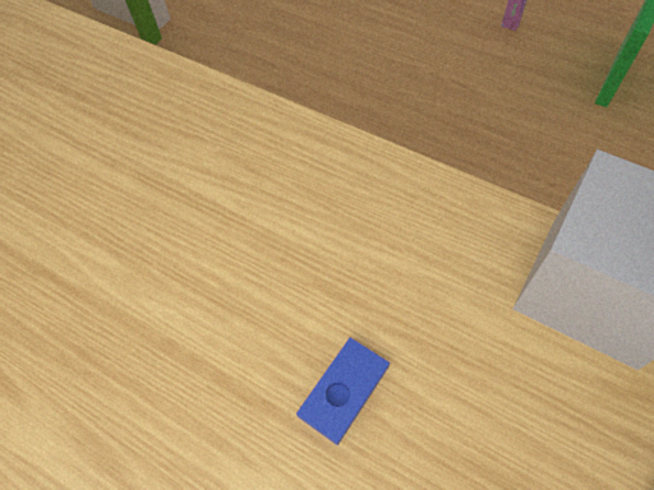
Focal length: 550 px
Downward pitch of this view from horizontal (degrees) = 60
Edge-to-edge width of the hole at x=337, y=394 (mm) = 16
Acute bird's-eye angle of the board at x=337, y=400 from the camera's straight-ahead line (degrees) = 39
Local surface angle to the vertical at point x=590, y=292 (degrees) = 0
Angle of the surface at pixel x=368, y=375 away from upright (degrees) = 90
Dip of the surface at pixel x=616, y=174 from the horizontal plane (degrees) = 0
